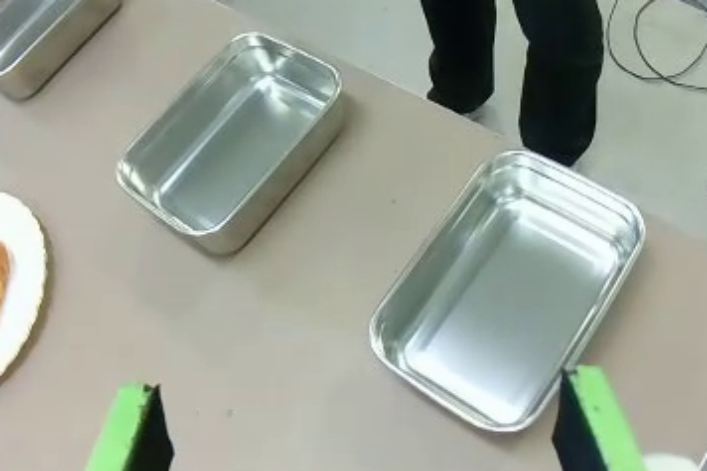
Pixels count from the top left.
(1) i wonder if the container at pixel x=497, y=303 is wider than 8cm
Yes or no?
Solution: yes
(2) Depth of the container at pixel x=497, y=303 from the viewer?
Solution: The camera is separated from the container at pixel x=497, y=303 by 50.9cm.
